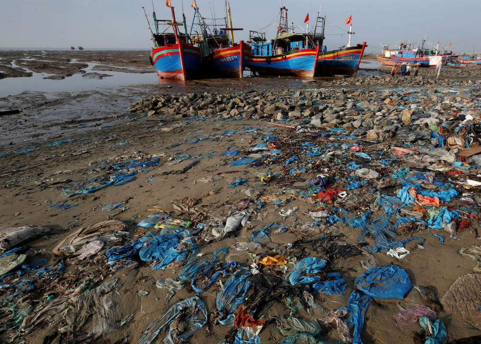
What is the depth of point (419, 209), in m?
2.934
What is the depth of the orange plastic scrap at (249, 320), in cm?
183.3
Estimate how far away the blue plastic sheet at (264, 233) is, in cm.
272.5
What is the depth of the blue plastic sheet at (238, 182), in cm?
386.5
